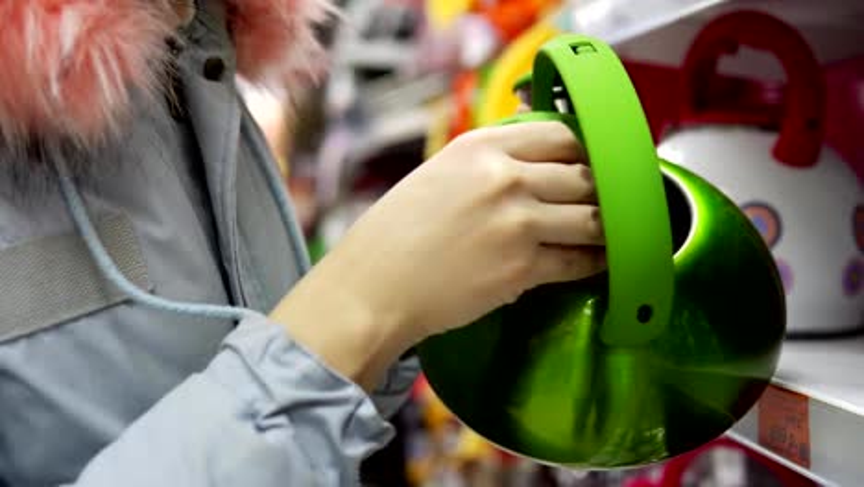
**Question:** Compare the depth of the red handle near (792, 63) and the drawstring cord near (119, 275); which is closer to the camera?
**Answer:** drawstring cord

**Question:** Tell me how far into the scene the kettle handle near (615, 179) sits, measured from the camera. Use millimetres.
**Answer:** 742

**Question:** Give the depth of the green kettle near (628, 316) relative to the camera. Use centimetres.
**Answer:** 75.6

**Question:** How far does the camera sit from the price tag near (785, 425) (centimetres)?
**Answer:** 86.5

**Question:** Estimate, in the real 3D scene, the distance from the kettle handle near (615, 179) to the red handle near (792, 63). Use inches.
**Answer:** 14.1

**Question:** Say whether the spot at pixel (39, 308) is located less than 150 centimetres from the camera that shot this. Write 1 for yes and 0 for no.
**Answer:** 1

